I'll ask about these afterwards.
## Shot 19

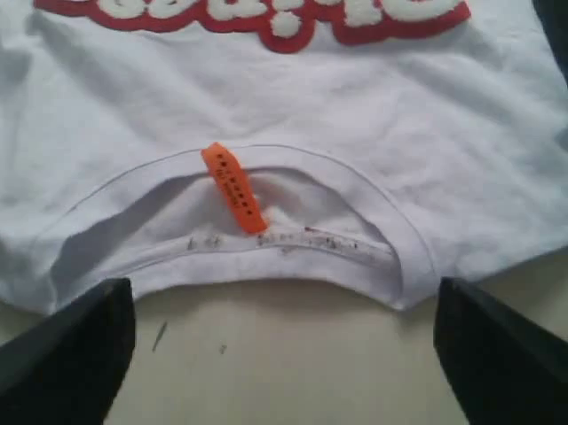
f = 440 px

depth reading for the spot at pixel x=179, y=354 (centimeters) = 21
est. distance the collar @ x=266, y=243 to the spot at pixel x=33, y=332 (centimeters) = 15
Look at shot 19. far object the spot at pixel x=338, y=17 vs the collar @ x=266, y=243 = spot at pixel x=338, y=17
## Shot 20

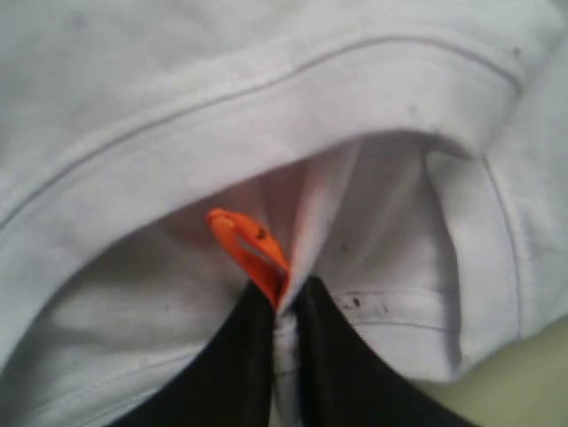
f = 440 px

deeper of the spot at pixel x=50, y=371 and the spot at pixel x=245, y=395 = spot at pixel x=50, y=371
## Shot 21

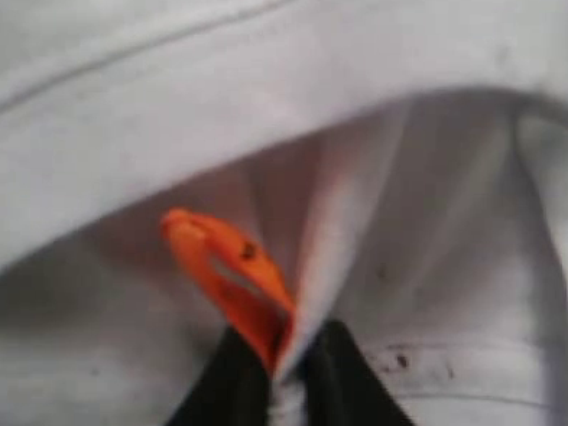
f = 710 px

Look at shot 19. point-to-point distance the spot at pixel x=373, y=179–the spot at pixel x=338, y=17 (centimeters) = 12
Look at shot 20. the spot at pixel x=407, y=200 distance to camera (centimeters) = 12
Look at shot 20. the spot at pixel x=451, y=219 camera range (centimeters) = 12
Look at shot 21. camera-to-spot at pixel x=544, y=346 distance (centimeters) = 13
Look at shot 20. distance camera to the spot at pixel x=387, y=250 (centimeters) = 12
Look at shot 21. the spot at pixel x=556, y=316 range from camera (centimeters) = 13
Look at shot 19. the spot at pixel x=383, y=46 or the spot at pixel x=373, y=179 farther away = spot at pixel x=383, y=46
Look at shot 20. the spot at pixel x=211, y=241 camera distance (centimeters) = 11
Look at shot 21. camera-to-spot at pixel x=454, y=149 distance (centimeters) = 12
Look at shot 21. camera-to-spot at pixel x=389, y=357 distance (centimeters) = 12
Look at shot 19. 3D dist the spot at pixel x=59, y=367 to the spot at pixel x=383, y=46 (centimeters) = 26
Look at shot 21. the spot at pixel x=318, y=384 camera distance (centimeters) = 9
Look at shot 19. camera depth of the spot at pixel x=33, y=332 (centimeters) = 9
